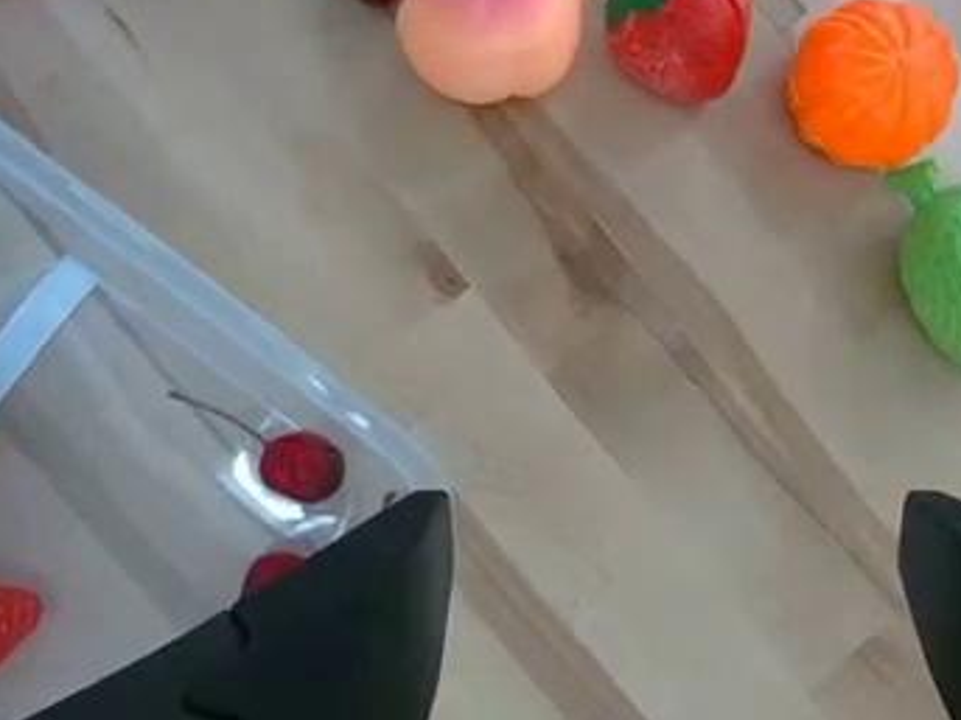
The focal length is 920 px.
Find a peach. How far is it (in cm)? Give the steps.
Pixel: (491, 1)
Endpoints: (396, 7), (584, 7)
Size in pixels = 584 - 396 = 188 px
True size ≈ 5.2 cm
Depth = focal length × true size / size in pixels = 920 × 5.2 / 188 = 25.4 cm
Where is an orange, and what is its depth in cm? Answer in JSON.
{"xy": [872, 79], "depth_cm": 27.2}
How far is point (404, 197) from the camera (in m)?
0.283
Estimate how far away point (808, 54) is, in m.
0.280
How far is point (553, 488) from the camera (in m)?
0.289
